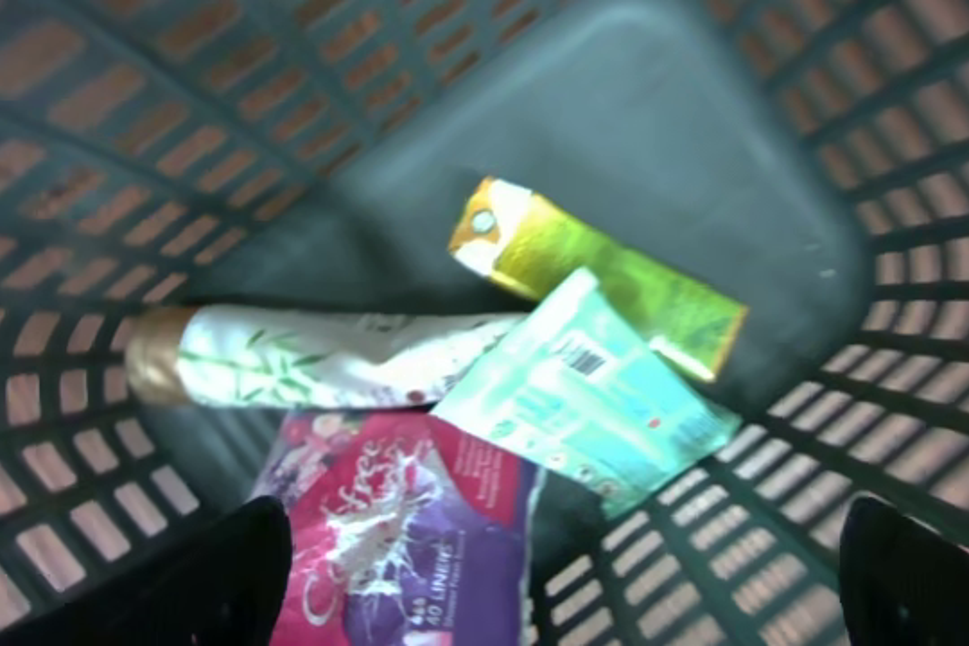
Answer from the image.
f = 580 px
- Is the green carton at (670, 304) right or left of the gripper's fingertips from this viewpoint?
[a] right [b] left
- [a]
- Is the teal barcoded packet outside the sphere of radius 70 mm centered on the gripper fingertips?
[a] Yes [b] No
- [a]
